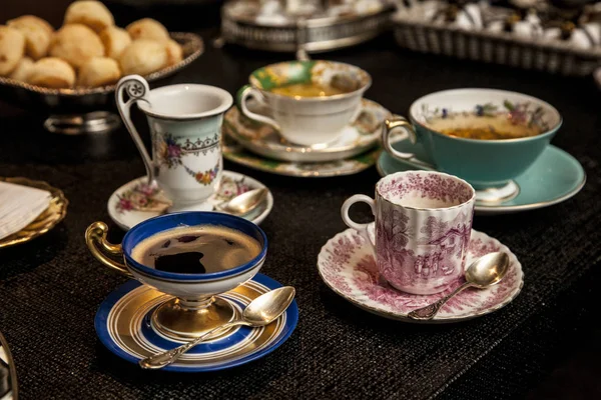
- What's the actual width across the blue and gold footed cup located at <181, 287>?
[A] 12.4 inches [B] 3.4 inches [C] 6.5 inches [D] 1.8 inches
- [B] 3.4 inches
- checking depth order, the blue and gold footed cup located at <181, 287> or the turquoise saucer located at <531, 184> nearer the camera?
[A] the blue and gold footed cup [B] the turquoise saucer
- [A] the blue and gold footed cup
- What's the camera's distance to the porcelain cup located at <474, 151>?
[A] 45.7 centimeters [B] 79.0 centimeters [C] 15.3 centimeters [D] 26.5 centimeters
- [B] 79.0 centimeters
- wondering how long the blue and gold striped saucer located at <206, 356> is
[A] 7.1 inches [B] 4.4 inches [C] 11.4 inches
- [B] 4.4 inches
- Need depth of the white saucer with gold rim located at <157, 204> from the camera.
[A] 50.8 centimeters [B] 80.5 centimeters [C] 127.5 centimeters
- [B] 80.5 centimeters
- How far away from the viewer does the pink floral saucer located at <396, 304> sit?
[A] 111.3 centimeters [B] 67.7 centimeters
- [B] 67.7 centimeters
